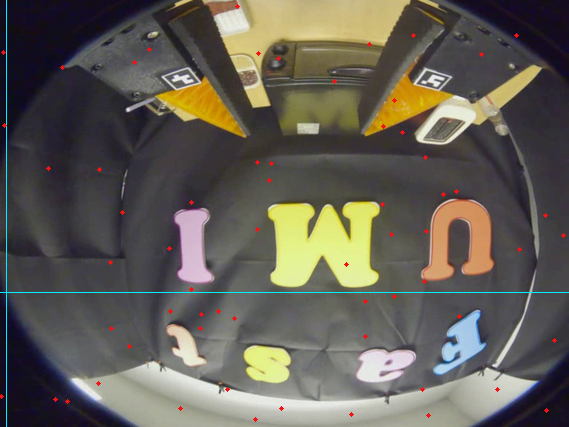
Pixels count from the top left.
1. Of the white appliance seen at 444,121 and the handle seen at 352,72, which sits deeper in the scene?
The white appliance
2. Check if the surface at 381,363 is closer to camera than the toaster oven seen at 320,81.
No
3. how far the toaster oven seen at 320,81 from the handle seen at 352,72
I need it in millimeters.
55 millimetres
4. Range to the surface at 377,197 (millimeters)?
586 millimetres
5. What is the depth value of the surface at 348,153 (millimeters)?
598 millimetres
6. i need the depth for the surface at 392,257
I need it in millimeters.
569 millimetres
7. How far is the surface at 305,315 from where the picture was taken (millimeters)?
612 millimetres
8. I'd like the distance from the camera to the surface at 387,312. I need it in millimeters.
555 millimetres
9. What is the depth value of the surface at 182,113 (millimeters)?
587 millimetres
